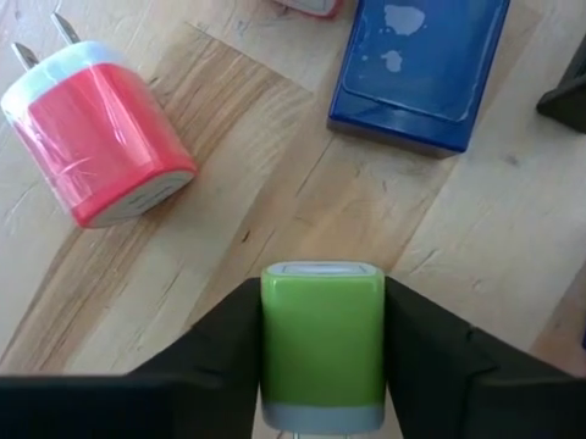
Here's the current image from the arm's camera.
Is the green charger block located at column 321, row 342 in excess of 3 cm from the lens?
yes
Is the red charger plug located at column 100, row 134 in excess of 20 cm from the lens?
no
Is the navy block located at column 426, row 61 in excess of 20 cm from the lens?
no
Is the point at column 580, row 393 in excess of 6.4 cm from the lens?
no
